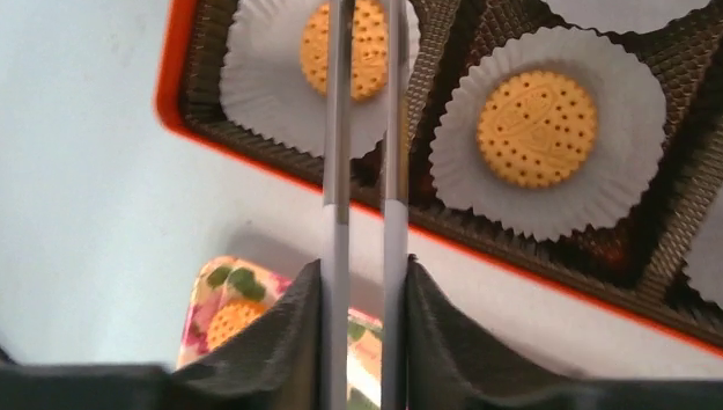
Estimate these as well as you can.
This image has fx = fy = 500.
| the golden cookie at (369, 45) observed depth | 22.5 cm |
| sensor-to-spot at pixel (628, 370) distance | 22.0 cm |
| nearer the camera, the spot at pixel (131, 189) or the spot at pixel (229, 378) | The spot at pixel (229, 378) |
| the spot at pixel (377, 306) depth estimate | 25.8 cm |
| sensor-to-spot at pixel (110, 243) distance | 31.8 cm |
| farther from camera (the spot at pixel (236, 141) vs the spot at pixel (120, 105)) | The spot at pixel (120, 105) |
